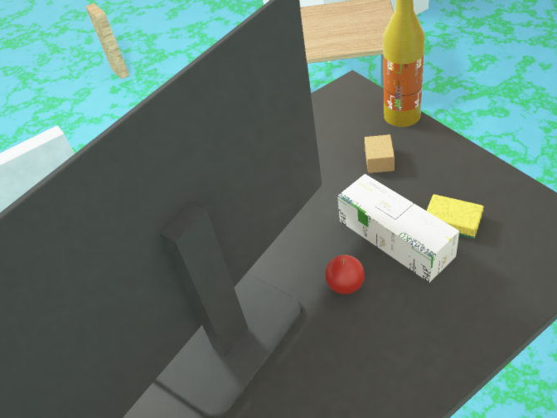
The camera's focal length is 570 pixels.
Checking: how far is the sponge at x=457, y=214 from my camera right now in cm?
Answer:
I'd say 94.2 centimetres.
What's the depth to the monitor at x=142, y=248 in cm?
Answer:
Roughly 65.0 centimetres.
Which is farther from the spot the photo was taken from, the box at x=379, y=153 or point x=39, y=379?
Answer:
The box at x=379, y=153 lies farther out.
How far into the scene is point x=84, y=264, counting from the camera in cm?
Answer:
Roughly 58.7 centimetres from the viewpoint.
